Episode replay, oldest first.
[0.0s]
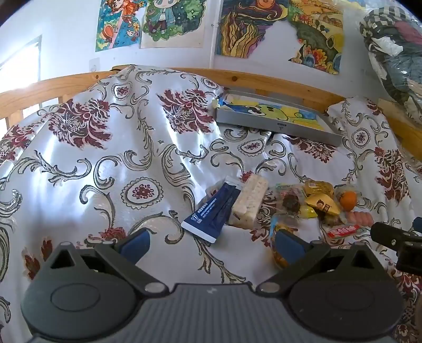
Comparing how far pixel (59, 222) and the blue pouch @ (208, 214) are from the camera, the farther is the blue pouch @ (208, 214).
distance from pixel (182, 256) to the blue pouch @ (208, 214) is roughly three inches
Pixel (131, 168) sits twelve inches from the camera.
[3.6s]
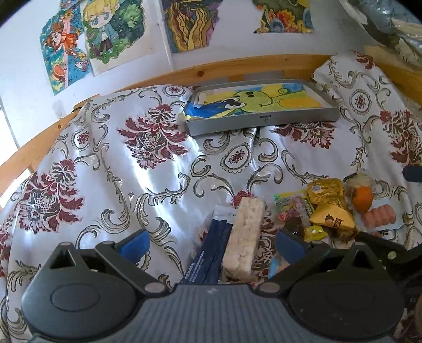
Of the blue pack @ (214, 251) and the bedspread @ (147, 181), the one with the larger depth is the bedspread.
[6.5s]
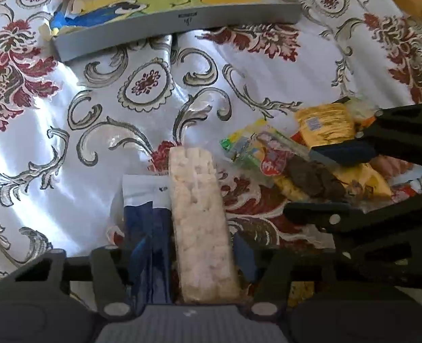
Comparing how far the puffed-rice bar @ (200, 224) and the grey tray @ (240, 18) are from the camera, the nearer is the puffed-rice bar.
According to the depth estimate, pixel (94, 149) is eight inches from the camera.
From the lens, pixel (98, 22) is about twelve inches away.
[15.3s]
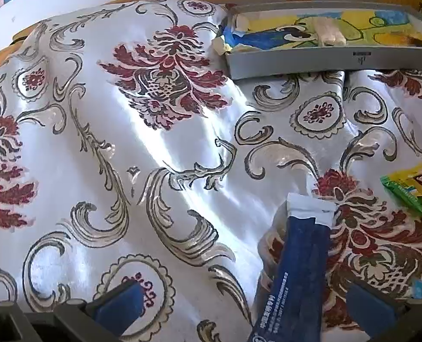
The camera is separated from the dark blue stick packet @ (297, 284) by eight inches.
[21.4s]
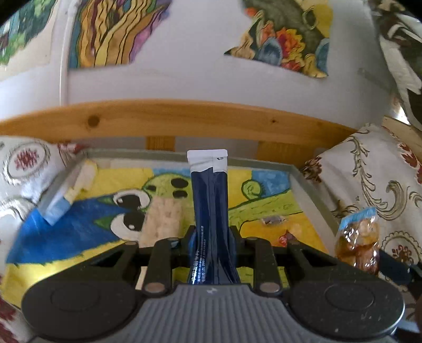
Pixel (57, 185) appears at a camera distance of eight inches.
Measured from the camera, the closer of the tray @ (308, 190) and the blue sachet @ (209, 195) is the blue sachet.
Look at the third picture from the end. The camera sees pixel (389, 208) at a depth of four inches.
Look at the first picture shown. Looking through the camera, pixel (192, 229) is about nine inches away.
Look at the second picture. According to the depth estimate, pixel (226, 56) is twenty-two inches from the camera.
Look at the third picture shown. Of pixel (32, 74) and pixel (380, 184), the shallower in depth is pixel (380, 184).
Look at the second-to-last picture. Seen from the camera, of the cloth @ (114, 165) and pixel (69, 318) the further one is the cloth @ (114, 165).
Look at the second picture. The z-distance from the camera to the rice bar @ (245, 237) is nine inches.
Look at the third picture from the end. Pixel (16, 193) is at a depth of six inches.
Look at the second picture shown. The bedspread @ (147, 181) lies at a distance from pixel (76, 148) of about eight inches.
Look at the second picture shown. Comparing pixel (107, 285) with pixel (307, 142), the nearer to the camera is pixel (107, 285).
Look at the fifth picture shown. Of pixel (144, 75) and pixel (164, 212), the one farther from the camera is pixel (144, 75).
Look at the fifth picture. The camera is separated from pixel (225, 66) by twelve inches.
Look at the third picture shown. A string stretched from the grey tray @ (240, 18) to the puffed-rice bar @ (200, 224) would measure eleven inches.
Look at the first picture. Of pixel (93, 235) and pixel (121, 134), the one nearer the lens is pixel (93, 235).
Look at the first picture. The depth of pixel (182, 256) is eight inches.
